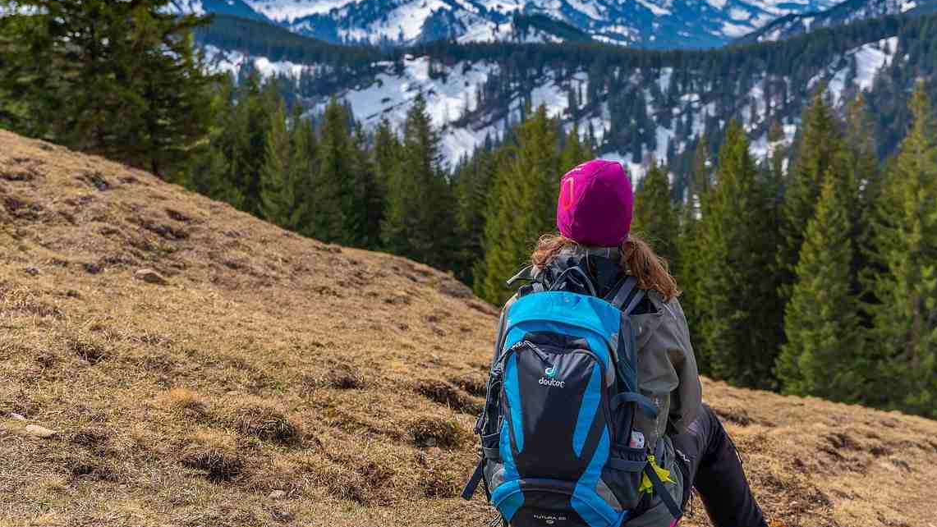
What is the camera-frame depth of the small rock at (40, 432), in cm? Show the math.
Opposite edges: (24, 426), (54, 436)
Actual size parallel to the image plane ≈ 22.5 cm
Size in the image = √((54 - 24)² + (436 - 426)²) = 32 px
Focal length ≈ 730 px
Depth = focal length × actual size / size in the image = 730 × 22.5 / 32 = 513.3 cm
